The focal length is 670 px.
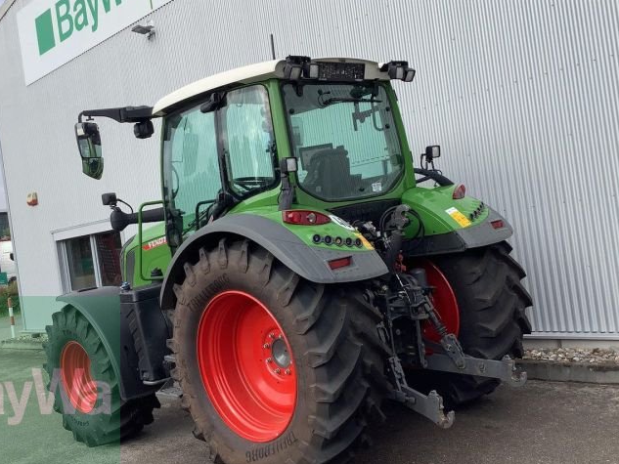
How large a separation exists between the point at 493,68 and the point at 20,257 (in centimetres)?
1120

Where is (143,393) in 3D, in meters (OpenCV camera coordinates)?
(-1.25, 1.21, 5.01)

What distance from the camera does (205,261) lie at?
3974 mm

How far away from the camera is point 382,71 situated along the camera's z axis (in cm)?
473

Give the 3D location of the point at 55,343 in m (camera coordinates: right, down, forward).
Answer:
(-2.12, 0.93, 5.52)

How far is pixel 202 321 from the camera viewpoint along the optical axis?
4.14 metres

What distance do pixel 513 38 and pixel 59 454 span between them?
5325 millimetres

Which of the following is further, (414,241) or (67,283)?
(67,283)

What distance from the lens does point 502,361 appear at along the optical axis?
4.09m

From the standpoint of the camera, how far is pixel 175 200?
4.92m

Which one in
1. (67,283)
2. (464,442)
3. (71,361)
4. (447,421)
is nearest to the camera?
(447,421)

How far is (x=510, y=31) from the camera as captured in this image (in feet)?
20.5

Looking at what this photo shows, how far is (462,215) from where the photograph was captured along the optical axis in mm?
4645

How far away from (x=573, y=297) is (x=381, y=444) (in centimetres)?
266

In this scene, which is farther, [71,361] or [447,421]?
[71,361]

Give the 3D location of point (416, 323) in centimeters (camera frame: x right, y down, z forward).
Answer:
(68, 58, 427)

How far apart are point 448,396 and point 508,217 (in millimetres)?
2272

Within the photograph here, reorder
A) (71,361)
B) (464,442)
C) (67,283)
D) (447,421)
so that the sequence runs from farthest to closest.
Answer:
1. (67,283)
2. (71,361)
3. (464,442)
4. (447,421)

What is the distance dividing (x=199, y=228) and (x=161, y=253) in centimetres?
64

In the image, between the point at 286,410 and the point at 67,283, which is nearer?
the point at 286,410

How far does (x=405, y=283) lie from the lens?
4.31m

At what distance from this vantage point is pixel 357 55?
7441 millimetres

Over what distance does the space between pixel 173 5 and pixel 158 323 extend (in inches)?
240
